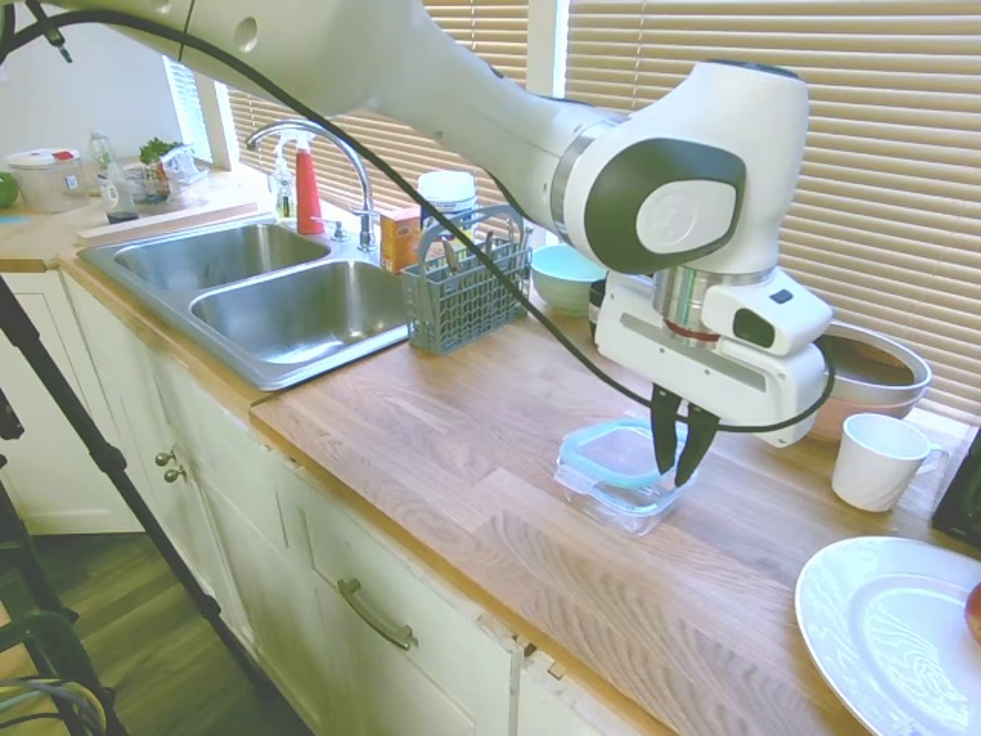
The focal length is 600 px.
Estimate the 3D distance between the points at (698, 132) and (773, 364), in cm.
16.7
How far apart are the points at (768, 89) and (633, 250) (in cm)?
12.5
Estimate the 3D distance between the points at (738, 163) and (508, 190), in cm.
16.6
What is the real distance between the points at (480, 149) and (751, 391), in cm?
26.7
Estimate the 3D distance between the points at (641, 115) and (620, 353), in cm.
23.1
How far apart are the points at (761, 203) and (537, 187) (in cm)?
14.7
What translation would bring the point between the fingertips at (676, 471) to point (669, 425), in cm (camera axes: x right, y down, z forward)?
-1.5, -4.6, -2.6
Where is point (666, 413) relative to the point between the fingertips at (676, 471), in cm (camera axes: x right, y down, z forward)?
-1.8, -5.7, -2.8
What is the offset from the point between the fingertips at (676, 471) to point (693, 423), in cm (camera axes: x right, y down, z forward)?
-0.1, -4.9, -4.9
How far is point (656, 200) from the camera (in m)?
0.347
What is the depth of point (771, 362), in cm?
41.6
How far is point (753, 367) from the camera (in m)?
0.442
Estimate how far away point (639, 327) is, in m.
0.519
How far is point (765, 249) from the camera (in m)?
0.412
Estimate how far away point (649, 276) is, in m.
0.506
